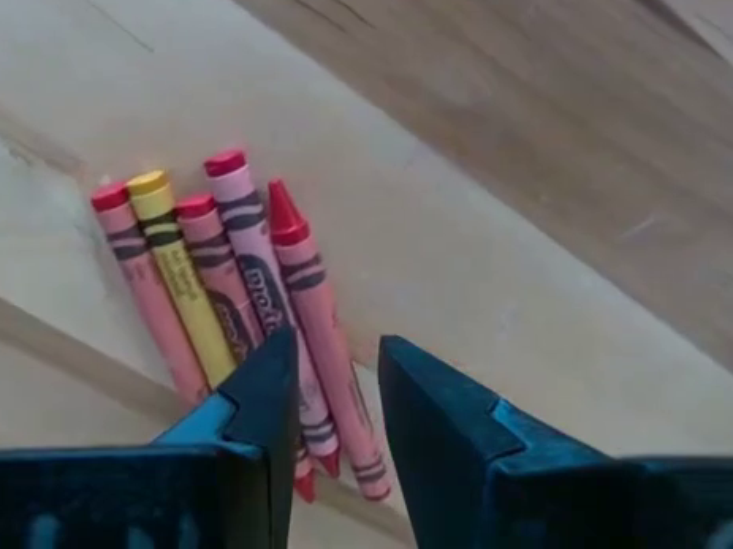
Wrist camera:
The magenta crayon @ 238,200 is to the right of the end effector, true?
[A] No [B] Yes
[A] No
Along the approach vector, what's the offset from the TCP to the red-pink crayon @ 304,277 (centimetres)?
0.8 centimetres
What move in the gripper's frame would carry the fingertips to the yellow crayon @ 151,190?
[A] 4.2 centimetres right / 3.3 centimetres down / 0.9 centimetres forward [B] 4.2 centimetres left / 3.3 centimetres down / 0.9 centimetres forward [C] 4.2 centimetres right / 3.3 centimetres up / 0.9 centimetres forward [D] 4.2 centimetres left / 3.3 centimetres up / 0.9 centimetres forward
[D] 4.2 centimetres left / 3.3 centimetres up / 0.9 centimetres forward
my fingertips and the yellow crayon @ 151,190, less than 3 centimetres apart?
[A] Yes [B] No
[B] No
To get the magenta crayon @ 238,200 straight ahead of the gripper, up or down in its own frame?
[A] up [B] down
[A] up
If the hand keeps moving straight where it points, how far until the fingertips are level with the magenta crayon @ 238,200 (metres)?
0.007 metres
